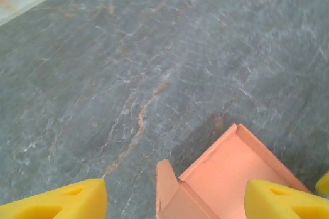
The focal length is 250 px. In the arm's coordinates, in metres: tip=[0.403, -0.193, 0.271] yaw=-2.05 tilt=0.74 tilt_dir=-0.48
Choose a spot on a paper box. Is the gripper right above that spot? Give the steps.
Paper box: at (225, 195)
Where the gripper would land: (178, 177)
Error right in the picture: about 0.063 m
Error up in the picture: about -0.025 m
Picture right, in the arm's axes = (cos(yaw), sin(yaw)) = (cos(-2.05), sin(-2.05)) = (-0.461, -0.887)
Picture up, in the arm's axes = (-sin(yaw), cos(yaw)) = (0.887, -0.461)
Move = error right * picture right + error up * picture up = 0.063 * (-0.461, -0.887) + (-0.025) * (0.887, -0.461) = (-0.051, -0.044) m
New position = tip + move = (0.403, -0.193) + (-0.051, -0.044) = (0.352, -0.237) m
Distance to move = sqrt((-0.051)^2 + (-0.044)^2) = 0.067 m
Lined up (within 0.02 m)? 0.067 >= 0.02, so no
